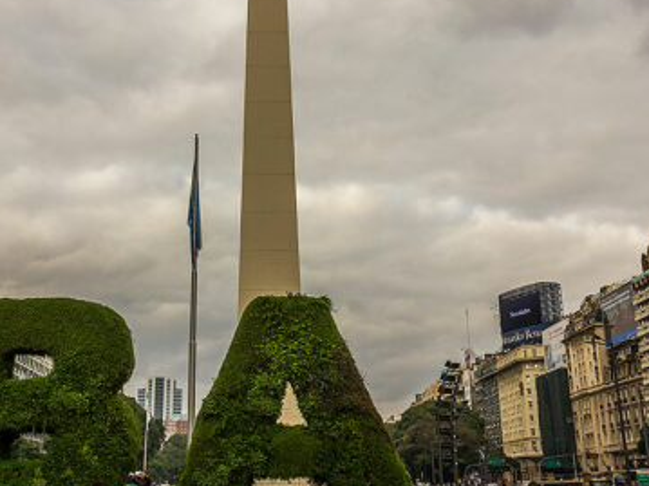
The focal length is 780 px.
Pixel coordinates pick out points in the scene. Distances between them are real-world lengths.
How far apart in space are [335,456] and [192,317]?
14.2 m

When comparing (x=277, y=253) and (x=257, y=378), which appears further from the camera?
(x=277, y=253)

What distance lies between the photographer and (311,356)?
22364 millimetres

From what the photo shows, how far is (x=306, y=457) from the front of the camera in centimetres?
2141

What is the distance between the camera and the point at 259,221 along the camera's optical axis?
40.3 meters

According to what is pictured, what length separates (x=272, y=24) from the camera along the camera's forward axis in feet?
140

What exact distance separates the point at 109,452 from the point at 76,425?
1149mm

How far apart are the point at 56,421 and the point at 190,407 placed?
1145cm

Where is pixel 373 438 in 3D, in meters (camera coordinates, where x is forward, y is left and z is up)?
(21.85, -1.30, -5.35)

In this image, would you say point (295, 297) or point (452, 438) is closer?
point (295, 297)

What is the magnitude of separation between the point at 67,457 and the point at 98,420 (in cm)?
123

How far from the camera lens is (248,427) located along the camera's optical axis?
21.6 meters

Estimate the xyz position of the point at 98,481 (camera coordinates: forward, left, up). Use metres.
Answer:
(19.66, 5.76, -6.06)

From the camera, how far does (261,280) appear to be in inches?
1570

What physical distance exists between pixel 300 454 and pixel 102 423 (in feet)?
17.9

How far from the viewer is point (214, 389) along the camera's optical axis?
73.2 ft

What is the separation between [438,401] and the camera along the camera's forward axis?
35.9m

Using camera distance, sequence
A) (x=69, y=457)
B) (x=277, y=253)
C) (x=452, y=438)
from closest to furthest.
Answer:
1. (x=69, y=457)
2. (x=452, y=438)
3. (x=277, y=253)

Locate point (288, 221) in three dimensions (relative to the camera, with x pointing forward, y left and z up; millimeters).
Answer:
(40281, 1910, 1128)

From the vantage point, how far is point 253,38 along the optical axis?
4240 cm

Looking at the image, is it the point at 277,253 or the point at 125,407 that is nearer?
the point at 125,407

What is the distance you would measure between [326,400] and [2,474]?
8.92 meters

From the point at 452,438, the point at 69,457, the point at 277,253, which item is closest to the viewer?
the point at 69,457
